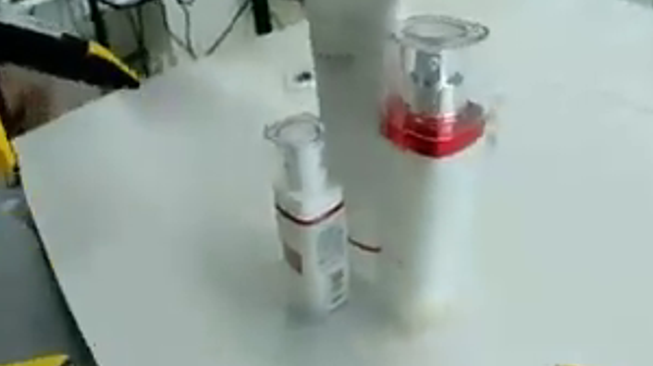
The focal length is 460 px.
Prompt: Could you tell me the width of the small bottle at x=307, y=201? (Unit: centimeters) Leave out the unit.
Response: 3.3

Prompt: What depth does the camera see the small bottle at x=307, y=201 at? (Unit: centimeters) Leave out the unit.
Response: 21.3

